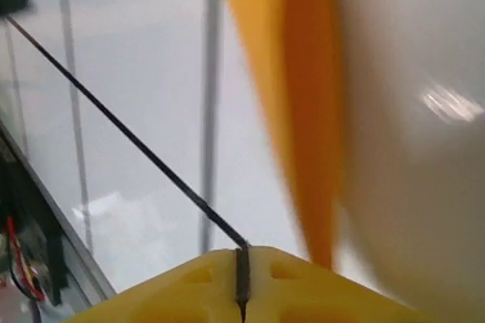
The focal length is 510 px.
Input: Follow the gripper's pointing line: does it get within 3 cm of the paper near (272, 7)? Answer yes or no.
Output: no
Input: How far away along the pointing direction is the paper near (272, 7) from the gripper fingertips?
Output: about 0.020 m
